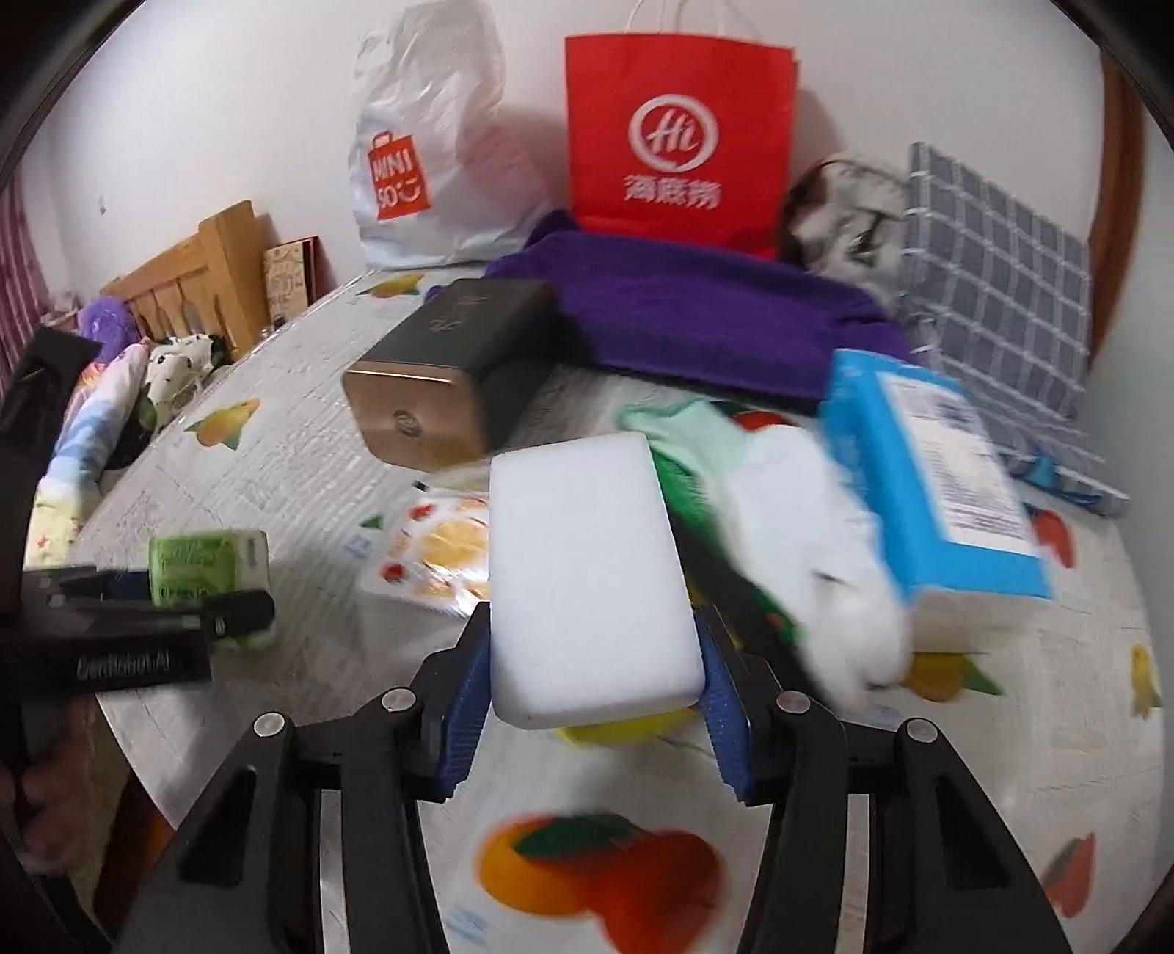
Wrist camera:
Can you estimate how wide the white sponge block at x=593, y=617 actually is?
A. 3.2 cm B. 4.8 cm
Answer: B
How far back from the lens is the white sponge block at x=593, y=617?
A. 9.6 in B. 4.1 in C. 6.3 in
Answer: B
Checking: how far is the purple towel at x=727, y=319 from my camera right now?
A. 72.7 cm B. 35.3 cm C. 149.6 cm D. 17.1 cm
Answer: B
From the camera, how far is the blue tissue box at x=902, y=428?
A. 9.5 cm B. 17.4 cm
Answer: B
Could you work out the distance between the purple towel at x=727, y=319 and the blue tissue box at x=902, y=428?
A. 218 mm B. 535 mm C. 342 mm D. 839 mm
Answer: A
